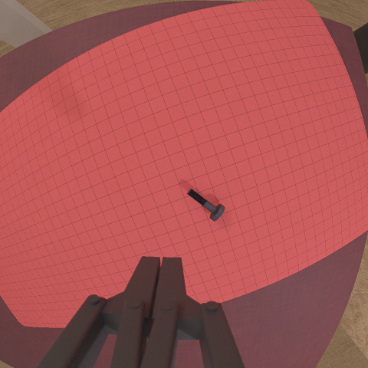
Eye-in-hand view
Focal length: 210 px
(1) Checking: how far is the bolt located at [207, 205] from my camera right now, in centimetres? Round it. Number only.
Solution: 21
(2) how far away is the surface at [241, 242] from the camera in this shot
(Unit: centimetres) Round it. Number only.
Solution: 23
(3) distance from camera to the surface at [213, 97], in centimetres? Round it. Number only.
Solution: 20
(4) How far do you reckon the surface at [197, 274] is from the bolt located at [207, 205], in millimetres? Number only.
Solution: 93
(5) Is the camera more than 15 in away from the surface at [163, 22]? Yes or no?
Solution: No
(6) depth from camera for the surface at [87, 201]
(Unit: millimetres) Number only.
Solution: 222
